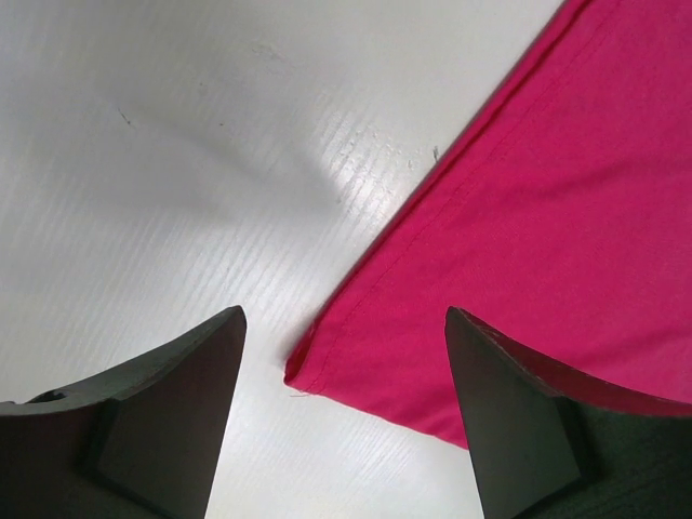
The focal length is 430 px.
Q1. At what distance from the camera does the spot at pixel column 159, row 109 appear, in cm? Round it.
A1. 16cm

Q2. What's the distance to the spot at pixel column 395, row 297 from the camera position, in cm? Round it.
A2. 22cm

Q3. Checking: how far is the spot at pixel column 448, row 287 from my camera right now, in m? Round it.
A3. 0.23m

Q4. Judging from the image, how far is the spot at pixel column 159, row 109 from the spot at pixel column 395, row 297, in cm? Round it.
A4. 14cm

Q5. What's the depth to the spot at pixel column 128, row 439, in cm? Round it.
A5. 7cm

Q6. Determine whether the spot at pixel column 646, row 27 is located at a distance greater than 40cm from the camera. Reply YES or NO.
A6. NO

